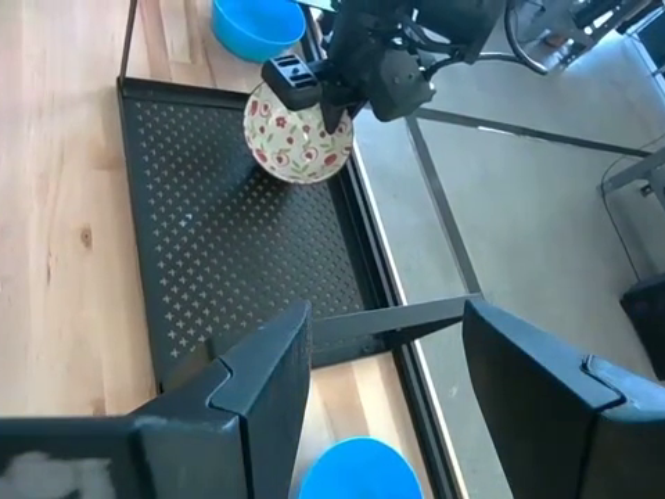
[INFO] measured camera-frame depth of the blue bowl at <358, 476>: 387 millimeters
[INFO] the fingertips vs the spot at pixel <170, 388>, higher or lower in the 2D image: Higher
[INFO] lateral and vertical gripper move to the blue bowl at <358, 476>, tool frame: Left by 9 millimeters, down by 264 millimeters
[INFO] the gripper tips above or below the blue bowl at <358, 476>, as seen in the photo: Above
